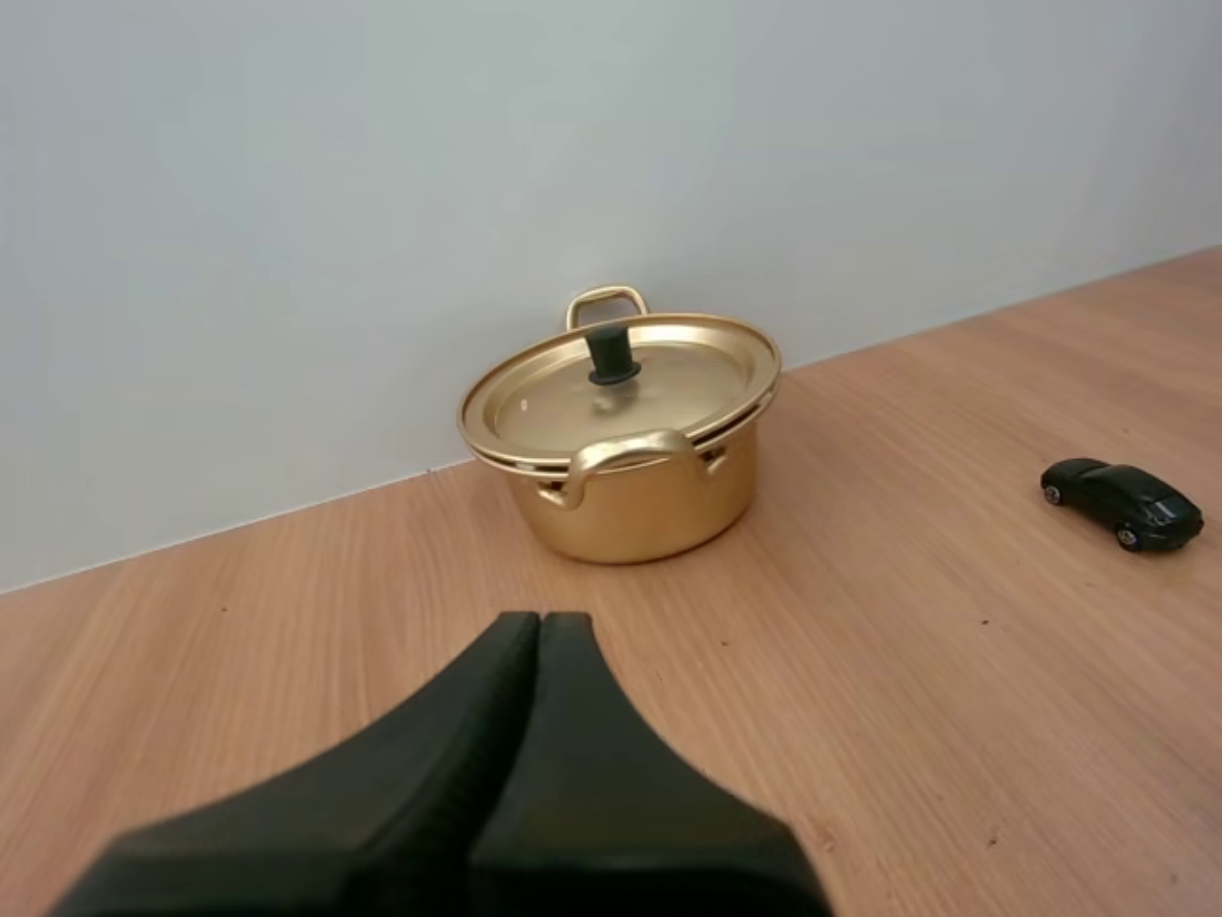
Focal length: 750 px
| width across the small black car at 1148,514 | 28 millimeters |
| width of the pot at 621,409 in scene | 161 millimeters |
| length of the small black car at 1148,514 | 63 millimeters |
